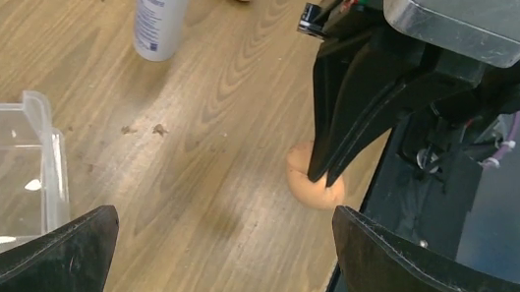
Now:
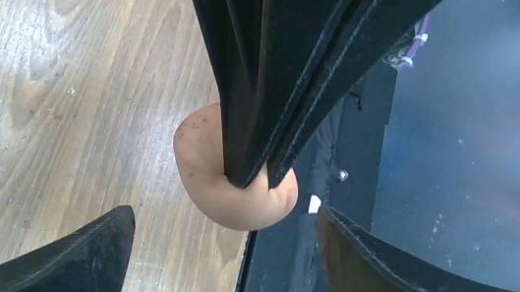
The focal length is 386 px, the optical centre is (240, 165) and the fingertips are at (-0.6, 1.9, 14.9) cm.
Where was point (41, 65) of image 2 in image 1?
[210, 114]
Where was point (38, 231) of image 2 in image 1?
[183, 224]
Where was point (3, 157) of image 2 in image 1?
[173, 168]
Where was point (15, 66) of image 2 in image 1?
[193, 112]
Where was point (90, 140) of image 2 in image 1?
[230, 170]
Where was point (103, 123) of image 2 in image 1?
[241, 160]
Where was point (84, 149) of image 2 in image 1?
[224, 175]
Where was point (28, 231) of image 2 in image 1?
[176, 222]
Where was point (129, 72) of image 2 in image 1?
[264, 129]
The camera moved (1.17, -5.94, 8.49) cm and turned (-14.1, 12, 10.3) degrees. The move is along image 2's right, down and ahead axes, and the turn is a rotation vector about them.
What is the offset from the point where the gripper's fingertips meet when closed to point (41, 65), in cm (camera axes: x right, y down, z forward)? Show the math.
In image 1: (210, 114)
Lens distortion: small
Corrected for the turn = (210, 114) rotated by (14.1, -12, -10.3) degrees = (102, 22)
Shift in x = 102 - 41 = 61 px
Pixels from centre = 102 - 240 = -138 px
Depth = (focal length × move right - pixels from centre × move ahead) / shift = (386 × 1.17 - (-138) × 8.49) / 61 = (451.62 - (-1171.62)) / 61 = 1623.24 / 61 = 26.6 cm
Right of the camera = (x - centre x) × depth / focal length = (41 - 240) × 26.6 / 386 = -13.7 cm
Down from the camera = (y - centre y) × depth / focal length = (65 - 165) × 26.6 / 386 = -6.9 cm
From the fingertips = (right, down, depth) - fingertips = (-13.7, -6.9, 26.6) - (-0.6, 1.9, 14.9) = (-13.1, -8.8, 11.7) cm
Would closing now pinch that exact spot? no
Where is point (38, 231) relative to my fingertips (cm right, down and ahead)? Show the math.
In image 1: (183, 224)
Lens distortion: small
Corrected for the turn = (183, 224) rotated by (14.1, -12, -10.3) degrees = (101, 146)
Shift in y = 146 - 231 = -85 px
Pixels from centre = 146 - 165 = -19 px
Depth = (focal length × move down - pixels from centre × move ahead) / shift = (386 × (-5.94) - (-19) × 8.49) / (-85) = (-2292.84 - (-161.31)) / (-85) = -2131.53 / (-85) = 25.1 cm
Right of the camera = (x - centre x) × depth / focal length = (38 - 240) × 25.1 / 386 = -13.1 cm
Down from the camera = (y - centre y) × depth / focal length = (231 - 165) × 25.1 / 386 = 4.3 cm
From the fingertips = (right, down, depth) - fingertips = (-13.1, 4.3, 25.1) - (-0.6, 1.9, 14.9) = (-12.5, 2.4, 10.2) cm
Would closing now pinch that exact spot? no
